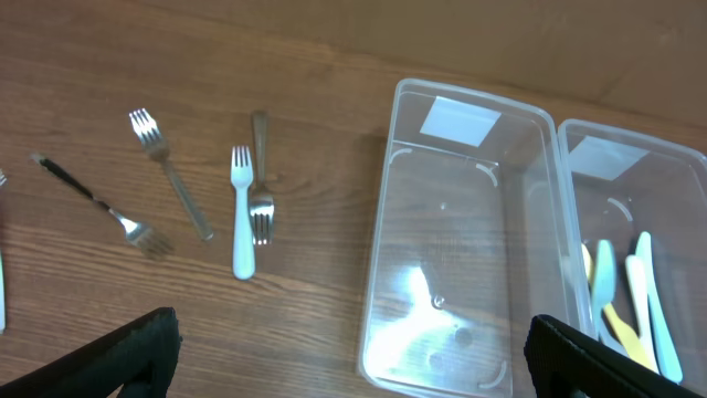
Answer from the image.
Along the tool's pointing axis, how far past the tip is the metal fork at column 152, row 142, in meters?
0.344 meters
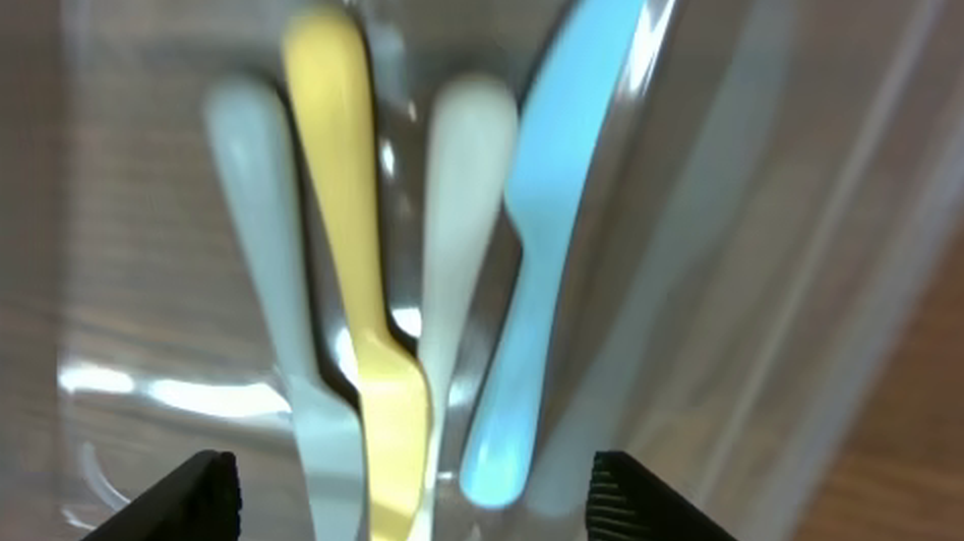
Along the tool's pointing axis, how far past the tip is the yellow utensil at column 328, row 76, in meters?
0.095 meters
